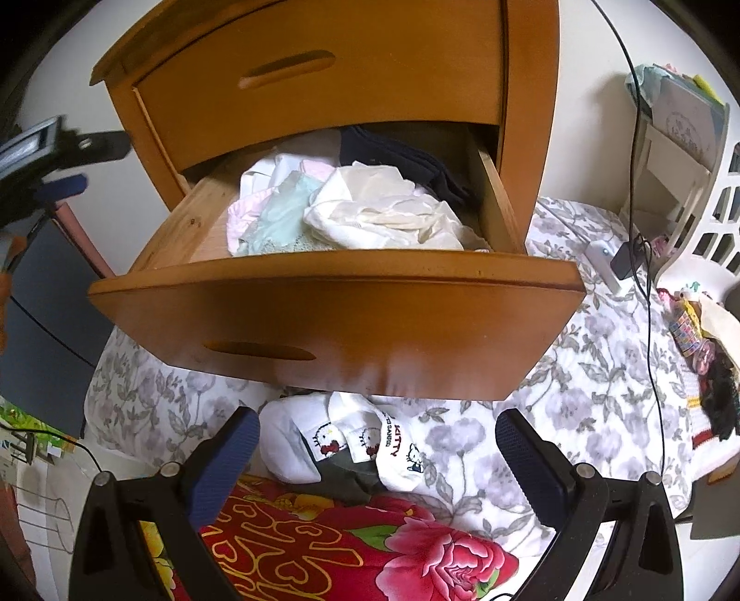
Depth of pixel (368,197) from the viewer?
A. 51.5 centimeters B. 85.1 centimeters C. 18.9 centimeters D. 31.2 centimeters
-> C
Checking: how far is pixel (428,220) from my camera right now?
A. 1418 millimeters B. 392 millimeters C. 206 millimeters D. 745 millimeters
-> C
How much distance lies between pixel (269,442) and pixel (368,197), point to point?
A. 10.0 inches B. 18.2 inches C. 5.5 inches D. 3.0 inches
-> A
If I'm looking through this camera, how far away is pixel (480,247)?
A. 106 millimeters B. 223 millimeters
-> B
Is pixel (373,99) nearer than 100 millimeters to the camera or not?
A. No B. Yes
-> A
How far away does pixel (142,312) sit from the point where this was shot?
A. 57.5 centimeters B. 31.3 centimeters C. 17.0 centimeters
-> C
